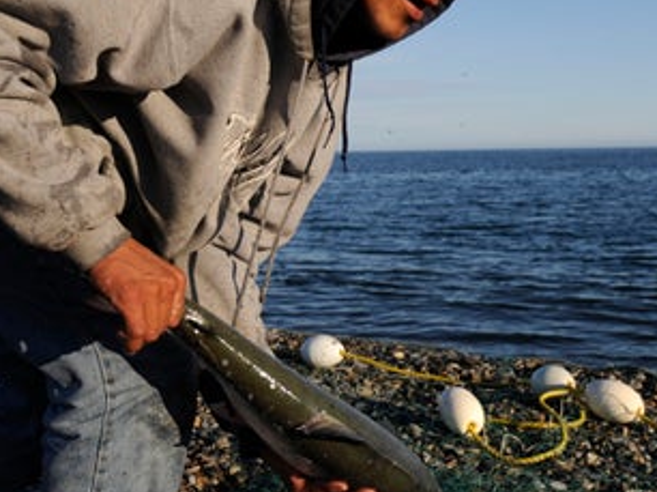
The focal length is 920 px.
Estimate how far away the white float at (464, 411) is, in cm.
550.8
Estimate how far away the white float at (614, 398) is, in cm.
585.2
